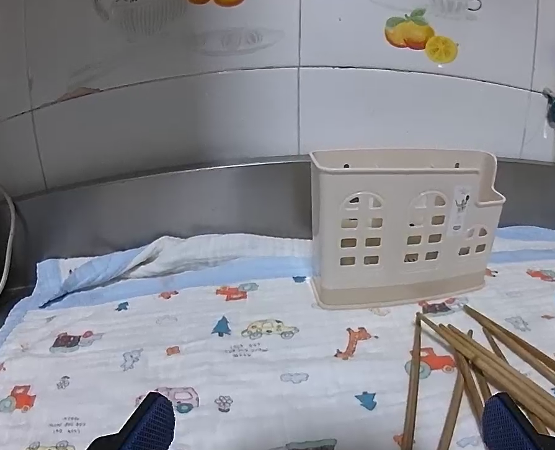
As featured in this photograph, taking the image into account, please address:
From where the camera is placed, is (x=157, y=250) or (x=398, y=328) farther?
(x=157, y=250)

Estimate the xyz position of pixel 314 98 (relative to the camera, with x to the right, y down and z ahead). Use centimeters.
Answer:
(3.9, -15.0, 43.3)

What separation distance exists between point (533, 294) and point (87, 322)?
1.621 ft

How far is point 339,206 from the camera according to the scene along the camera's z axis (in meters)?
0.32

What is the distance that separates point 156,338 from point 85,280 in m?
0.14

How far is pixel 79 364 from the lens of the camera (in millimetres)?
304

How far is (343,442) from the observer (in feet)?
0.74

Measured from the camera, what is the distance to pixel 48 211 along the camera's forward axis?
0.42 meters

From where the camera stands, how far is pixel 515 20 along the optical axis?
0.39 m

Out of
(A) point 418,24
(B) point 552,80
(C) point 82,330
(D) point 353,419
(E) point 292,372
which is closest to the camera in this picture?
(D) point 353,419

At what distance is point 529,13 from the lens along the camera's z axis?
15.29 inches

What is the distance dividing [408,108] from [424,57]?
7.1 centimetres

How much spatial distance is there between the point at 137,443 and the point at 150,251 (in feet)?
1.22

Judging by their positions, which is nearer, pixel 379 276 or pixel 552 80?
pixel 379 276

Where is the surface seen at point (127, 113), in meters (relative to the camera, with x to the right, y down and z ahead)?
(-0.177, -0.135, 0.414)

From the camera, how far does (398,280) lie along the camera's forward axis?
0.35m

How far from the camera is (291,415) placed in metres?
0.25

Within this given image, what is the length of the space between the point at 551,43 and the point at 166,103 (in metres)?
0.53

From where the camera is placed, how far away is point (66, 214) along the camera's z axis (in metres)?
0.42

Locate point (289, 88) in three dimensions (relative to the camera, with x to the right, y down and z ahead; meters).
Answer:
(0.010, -0.160, 0.425)

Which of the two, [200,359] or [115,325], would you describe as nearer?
[200,359]

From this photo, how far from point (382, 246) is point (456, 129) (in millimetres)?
240

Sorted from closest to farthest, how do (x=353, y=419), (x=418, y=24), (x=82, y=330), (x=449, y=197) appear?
(x=353, y=419)
(x=449, y=197)
(x=82, y=330)
(x=418, y=24)
